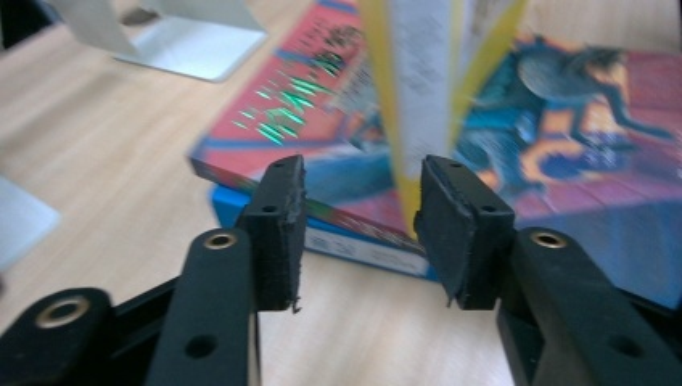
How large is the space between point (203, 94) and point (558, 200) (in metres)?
0.273

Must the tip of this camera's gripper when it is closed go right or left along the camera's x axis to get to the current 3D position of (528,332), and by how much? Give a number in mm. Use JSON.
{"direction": "right", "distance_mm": 29}

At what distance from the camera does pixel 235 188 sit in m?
0.188

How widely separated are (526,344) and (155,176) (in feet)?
0.813

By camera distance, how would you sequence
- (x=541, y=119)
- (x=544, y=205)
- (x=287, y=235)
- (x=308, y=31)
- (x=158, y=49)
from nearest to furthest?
(x=287, y=235) → (x=544, y=205) → (x=541, y=119) → (x=308, y=31) → (x=158, y=49)

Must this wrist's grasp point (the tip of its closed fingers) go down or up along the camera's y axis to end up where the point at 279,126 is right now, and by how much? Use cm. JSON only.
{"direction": "up", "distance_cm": 3.9}

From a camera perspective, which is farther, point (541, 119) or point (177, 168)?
point (177, 168)

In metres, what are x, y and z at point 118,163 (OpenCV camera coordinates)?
(-0.164, -0.022, 0.256)

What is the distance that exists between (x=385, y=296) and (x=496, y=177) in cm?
8.1

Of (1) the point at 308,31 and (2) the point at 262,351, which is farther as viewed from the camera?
(1) the point at 308,31

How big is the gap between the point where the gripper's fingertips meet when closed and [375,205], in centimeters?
4.9

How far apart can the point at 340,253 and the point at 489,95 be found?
122mm

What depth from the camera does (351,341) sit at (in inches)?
6.71

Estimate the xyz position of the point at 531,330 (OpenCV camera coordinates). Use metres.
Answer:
(0.039, 0.028, 0.072)

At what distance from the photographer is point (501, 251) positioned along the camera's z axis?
78mm

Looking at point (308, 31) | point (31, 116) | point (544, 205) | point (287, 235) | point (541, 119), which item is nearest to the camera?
point (287, 235)

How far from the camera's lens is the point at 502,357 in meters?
0.161

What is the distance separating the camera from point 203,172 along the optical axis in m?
0.191

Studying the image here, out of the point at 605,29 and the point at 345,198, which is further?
the point at 605,29

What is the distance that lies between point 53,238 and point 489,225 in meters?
0.260

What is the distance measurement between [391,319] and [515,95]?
0.459 ft

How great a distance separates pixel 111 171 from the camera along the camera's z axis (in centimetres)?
25.2

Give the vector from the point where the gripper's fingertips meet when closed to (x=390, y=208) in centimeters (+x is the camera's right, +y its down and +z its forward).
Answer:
(1.2, 0.5, 4.7)

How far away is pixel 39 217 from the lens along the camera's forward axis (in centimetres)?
23.0

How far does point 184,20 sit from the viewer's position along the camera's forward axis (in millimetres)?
376

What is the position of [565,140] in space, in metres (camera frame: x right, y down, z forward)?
(0.112, -0.026, 0.173)

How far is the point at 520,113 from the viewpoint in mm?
186
